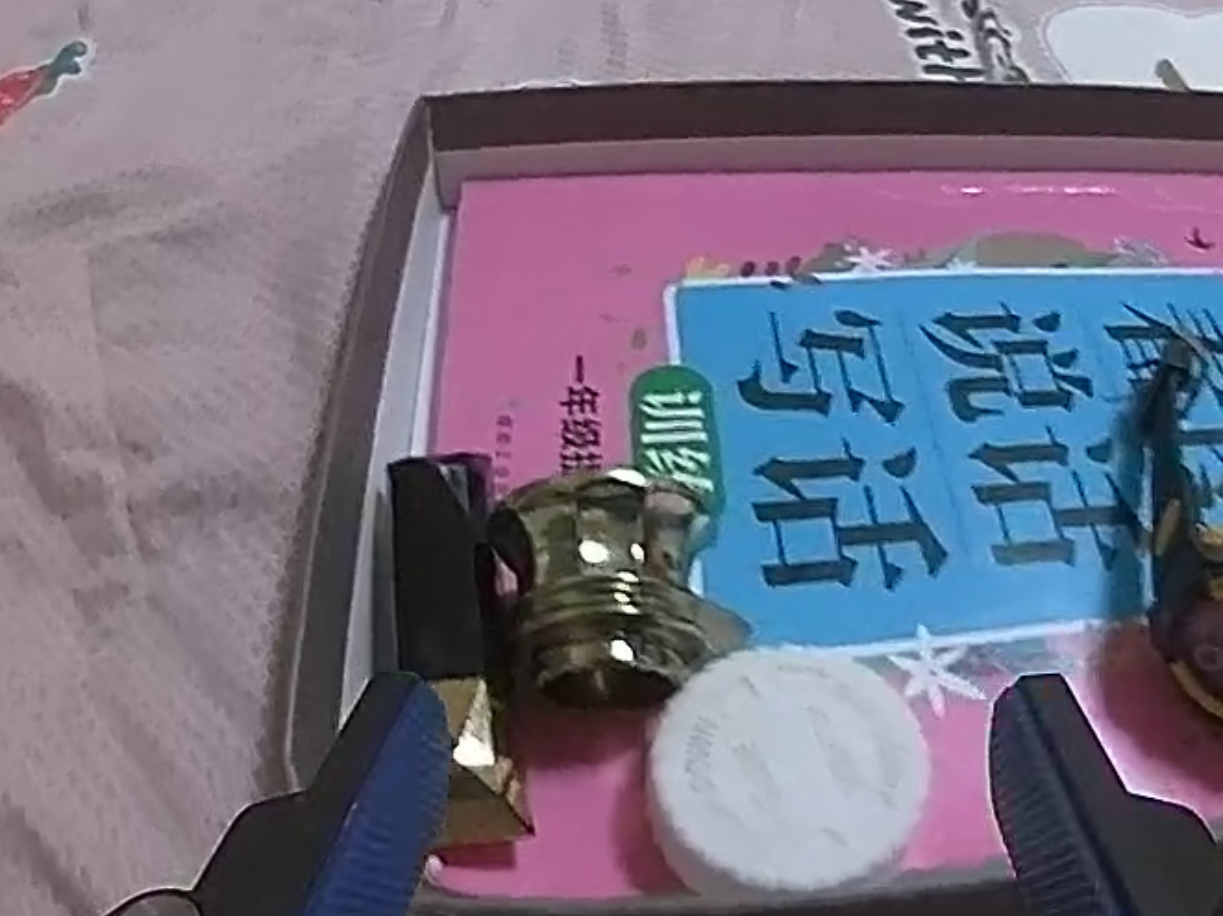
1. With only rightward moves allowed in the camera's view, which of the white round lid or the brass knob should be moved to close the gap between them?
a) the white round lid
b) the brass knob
b
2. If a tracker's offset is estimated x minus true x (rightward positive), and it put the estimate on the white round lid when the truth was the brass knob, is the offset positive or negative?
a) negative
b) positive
b
